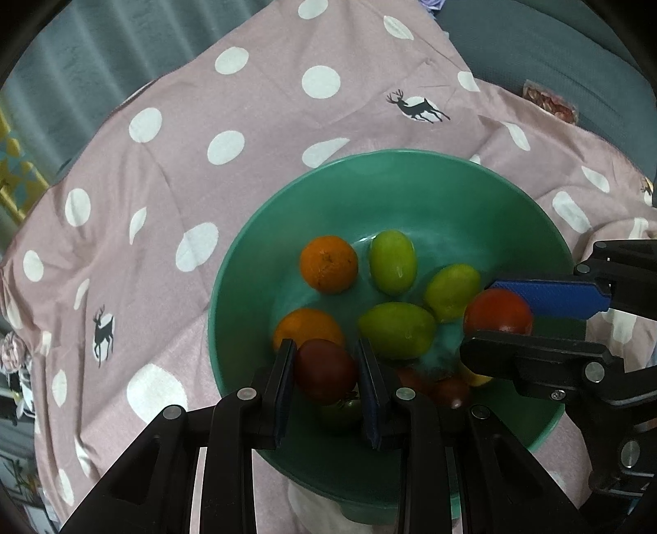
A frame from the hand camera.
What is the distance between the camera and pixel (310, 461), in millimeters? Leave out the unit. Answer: 96
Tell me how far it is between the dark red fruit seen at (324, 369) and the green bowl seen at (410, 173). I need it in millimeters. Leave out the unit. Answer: 146
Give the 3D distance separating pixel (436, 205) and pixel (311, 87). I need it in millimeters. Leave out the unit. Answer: 342
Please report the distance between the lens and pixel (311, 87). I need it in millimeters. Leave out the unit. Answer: 344
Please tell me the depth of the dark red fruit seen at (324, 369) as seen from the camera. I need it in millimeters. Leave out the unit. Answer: 101
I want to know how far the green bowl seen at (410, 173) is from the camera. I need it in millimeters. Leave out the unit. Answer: 166
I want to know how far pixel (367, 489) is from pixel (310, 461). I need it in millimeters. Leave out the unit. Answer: 31
